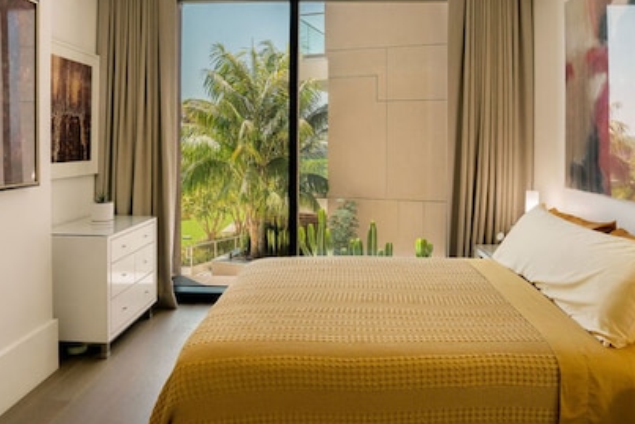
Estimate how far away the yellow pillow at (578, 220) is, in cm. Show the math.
Endpoints: (549, 212), (617, 226)
True span ≈ 35.4 cm
Span in pixels = √((617 − 549)² + (226 − 212)²) = 69 px
Focal length ≈ 540 px
Distance from the camera = focal length × true span ÷ span in pixels = 540 × 35.4 ÷ 69 = 277.0 cm
